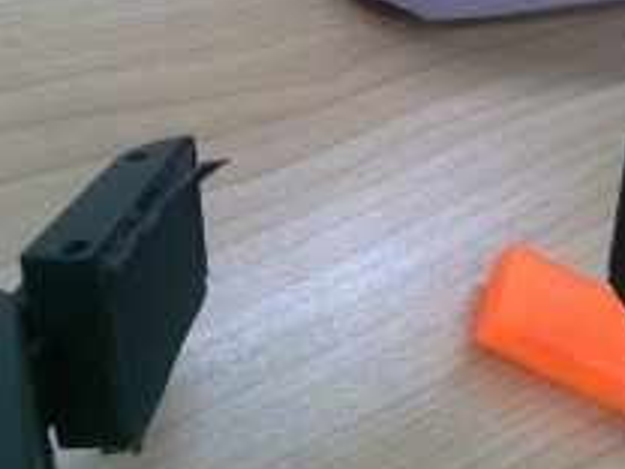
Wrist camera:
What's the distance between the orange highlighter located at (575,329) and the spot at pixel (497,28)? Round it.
About 11 cm.
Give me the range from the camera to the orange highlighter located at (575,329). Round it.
Estimated at 13 cm.
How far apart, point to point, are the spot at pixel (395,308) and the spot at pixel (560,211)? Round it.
The distance is about 6 cm.
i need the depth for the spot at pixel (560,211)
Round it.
The depth is 17 cm.
